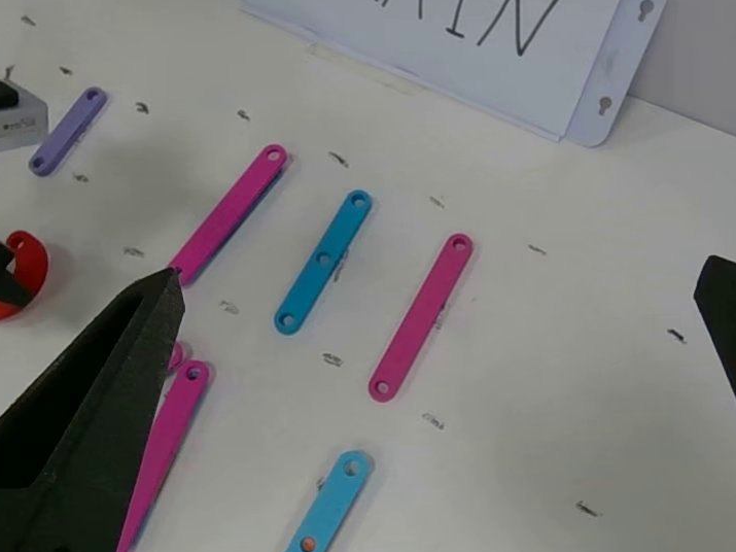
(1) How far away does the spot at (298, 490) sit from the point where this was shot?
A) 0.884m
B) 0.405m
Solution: B) 0.405m
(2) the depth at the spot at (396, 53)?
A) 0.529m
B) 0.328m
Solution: A) 0.529m
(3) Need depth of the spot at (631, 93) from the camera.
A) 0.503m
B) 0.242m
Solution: A) 0.503m
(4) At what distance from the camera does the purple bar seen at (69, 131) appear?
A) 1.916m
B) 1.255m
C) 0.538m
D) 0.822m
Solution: C) 0.538m
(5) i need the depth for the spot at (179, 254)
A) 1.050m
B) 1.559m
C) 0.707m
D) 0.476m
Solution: D) 0.476m
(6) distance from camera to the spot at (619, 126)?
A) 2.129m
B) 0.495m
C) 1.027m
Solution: B) 0.495m
